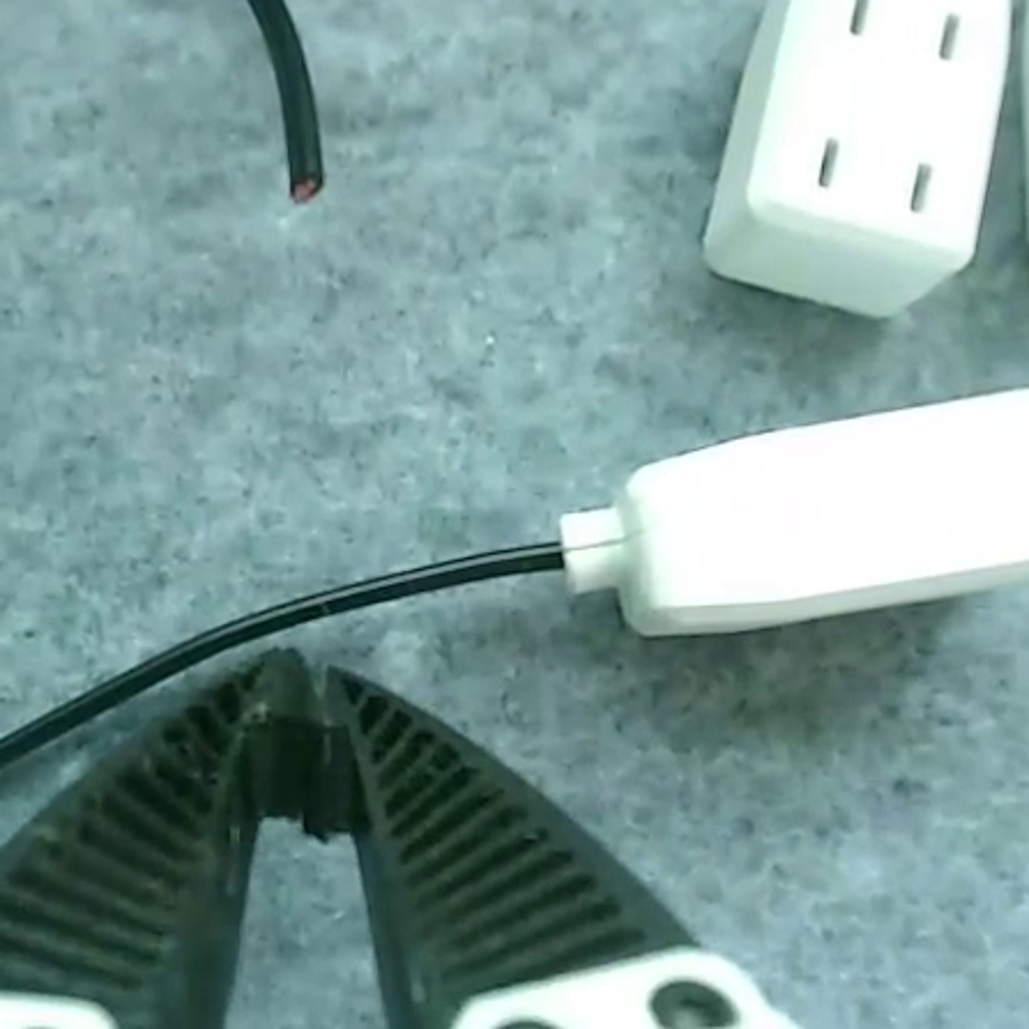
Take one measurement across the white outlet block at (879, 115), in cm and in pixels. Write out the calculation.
Physical size: about 3.2 cm
Edges: (742, 83), (993, 142)
Size in pixels = sqrt((993 - 742)^2 + (142 - 83)^2) = 258 px
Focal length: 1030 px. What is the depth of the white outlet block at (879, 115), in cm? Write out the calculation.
Distance from the camera = focal length * physical size / size in pixels = 1030 * 3.2 / 258 = 12.8 cm
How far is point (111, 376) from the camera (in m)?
0.147
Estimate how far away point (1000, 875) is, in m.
0.133
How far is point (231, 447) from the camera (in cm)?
14.5
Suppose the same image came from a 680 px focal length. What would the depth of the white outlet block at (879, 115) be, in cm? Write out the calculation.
Distance from the camera = focal length * physical size / size in pixels = 680 * 3.2 / 258 = 8.4 cm
